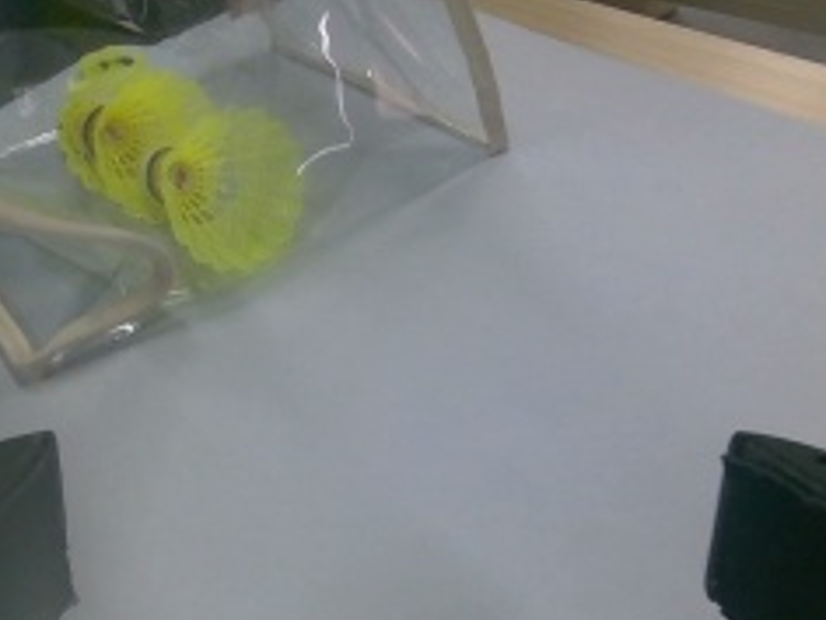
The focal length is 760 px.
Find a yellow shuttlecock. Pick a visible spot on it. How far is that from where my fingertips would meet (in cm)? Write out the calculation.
Where the fingertips would meet: pixel (377, 460), depth ≈ 11.2 cm
Yellow shuttlecock: pixel (229, 180), depth ≈ 32.8 cm
Ahead = object depth - fingertip depth = 32.8 - 11.2 = 21.6 cm
Right of the fingertips ≈ -4.7 cm
Down from the fingertips ≈ -10.8 cm
Total distance = sqrt(ahead^2 + right^2 + down^2) = sqrt(21.6^2 + (-4.7)^2 + (-10.8)^2) = 24.6 cm
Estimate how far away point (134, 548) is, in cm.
23.5
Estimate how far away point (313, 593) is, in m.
0.216
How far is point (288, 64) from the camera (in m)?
0.460
